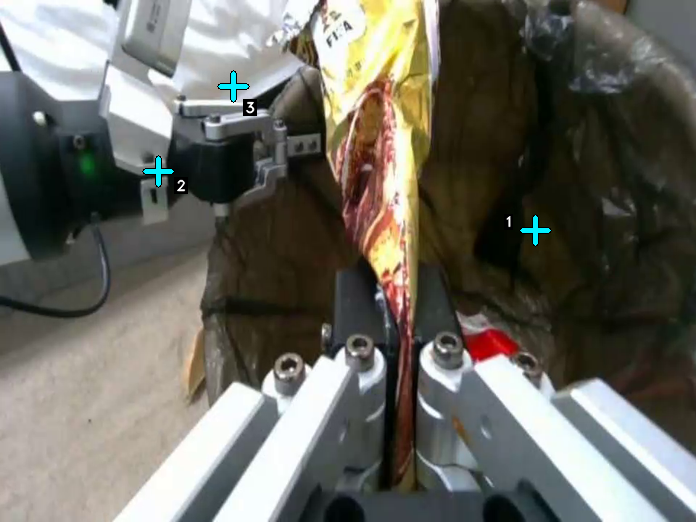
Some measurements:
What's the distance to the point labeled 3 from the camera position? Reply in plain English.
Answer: Somewhere near 74.9cm.
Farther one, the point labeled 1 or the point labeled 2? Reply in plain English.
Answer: The point labeled 1 is the more distant one.
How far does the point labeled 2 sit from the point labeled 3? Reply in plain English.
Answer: Looks like 64.9cm.
